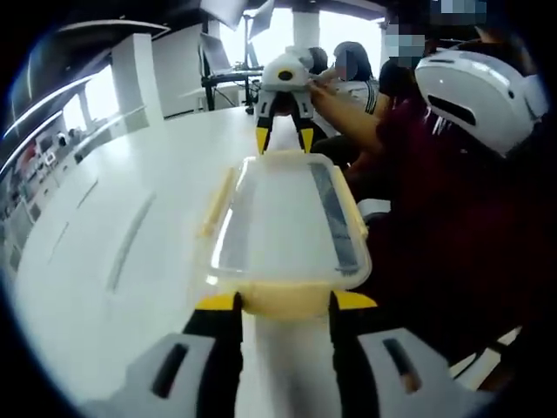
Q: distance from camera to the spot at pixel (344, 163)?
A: Relative to the camera, the spot at pixel (344, 163) sits at a depth of 81.3 centimeters.
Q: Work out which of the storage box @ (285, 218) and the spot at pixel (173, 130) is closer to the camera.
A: Of the storage box @ (285, 218) and the spot at pixel (173, 130), the lower depth value goes to the storage box @ (285, 218).
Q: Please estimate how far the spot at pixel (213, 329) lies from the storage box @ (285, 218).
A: The vector from the spot at pixel (213, 329) to the storage box @ (285, 218) has a length of 13.0 centimeters.
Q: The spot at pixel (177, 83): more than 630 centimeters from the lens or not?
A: No
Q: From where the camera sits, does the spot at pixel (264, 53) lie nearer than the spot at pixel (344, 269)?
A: No
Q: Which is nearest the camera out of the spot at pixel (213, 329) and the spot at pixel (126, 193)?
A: Of the spot at pixel (126, 193) and the spot at pixel (213, 329), the one nearer the lens is the spot at pixel (213, 329).
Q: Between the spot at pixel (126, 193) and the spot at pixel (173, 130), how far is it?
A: The 3D distance between the spot at pixel (173, 130) and the spot at pixel (126, 193) comes to 36.1 centimeters.
